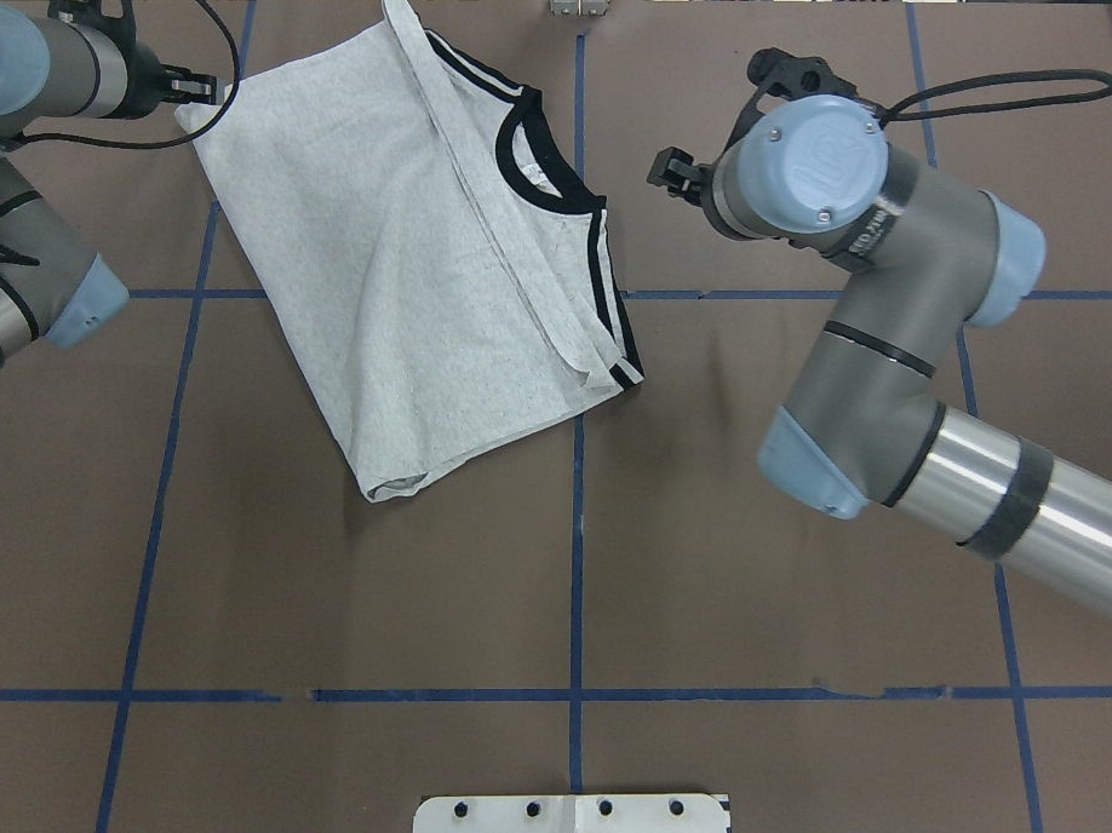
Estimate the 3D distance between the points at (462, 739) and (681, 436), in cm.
34.5
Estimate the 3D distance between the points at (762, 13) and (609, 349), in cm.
49.2
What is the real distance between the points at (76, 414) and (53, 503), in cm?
9.0
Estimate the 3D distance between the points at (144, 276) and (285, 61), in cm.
29.6
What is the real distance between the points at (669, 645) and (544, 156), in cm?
54.6
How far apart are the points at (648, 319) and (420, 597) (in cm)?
36.0
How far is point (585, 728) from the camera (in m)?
0.74
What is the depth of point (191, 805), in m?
0.72
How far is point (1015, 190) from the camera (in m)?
0.95
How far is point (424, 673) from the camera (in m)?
0.76
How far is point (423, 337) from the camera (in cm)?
87.0
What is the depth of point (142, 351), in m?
0.87
